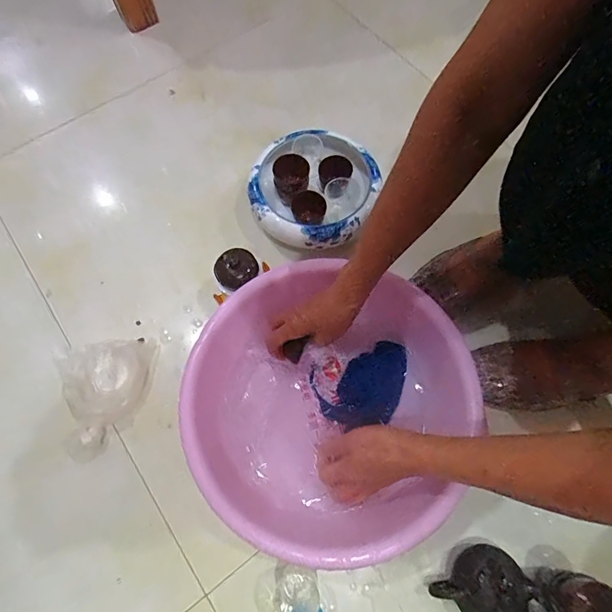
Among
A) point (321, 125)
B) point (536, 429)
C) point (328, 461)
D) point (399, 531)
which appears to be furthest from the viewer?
point (321, 125)

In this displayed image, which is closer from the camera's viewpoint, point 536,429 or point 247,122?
point 536,429

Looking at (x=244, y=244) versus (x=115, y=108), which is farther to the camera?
(x=115, y=108)

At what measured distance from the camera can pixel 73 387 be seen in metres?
0.535

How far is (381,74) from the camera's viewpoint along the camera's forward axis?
0.771 m

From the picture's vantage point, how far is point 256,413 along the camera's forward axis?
510 millimetres

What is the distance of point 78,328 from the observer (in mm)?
571

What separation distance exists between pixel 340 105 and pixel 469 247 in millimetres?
410

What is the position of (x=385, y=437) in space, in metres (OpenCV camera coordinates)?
(0.081, 0.134, 0.397)

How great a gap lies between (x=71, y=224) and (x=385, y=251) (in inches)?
20.39

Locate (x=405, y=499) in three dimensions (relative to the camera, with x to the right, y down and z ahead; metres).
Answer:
(0.113, 0.219, 0.442)

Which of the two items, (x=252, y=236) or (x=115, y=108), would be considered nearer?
(x=252, y=236)

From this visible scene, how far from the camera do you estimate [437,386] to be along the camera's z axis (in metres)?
0.505

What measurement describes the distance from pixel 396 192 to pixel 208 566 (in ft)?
1.616

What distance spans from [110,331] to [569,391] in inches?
25.12

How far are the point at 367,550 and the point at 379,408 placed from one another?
174mm

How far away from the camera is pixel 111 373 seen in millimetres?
533

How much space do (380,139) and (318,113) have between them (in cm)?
13.6

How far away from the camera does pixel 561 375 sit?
1.642 ft

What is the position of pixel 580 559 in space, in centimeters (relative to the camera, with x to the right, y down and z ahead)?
(33.2, 30.7, 47.2)

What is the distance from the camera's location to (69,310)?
580mm

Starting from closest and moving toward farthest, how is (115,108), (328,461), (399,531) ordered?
(399,531)
(328,461)
(115,108)

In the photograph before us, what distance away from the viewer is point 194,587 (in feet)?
1.541
